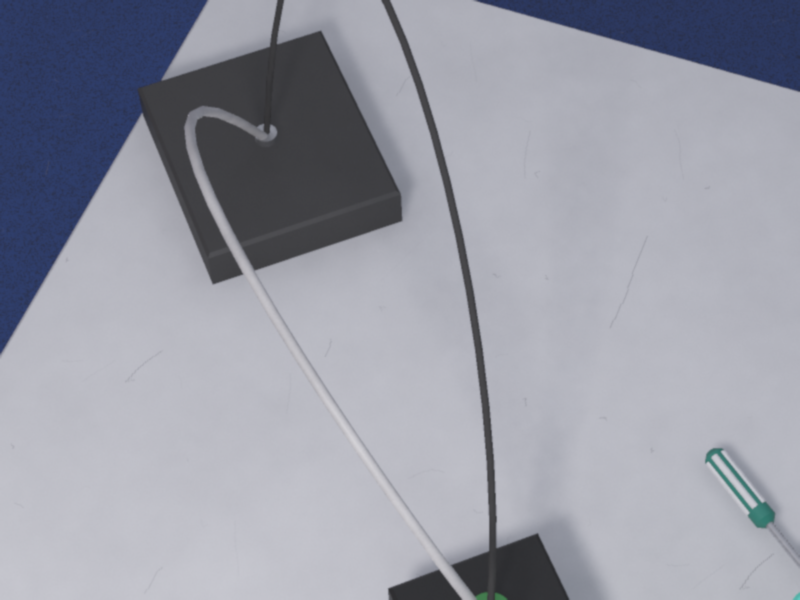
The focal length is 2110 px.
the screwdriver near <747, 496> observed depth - 107.9 centimeters
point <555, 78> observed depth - 125.0 centimeters
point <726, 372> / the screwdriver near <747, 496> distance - 8.3 centimeters
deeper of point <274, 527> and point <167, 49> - point <167, 49>
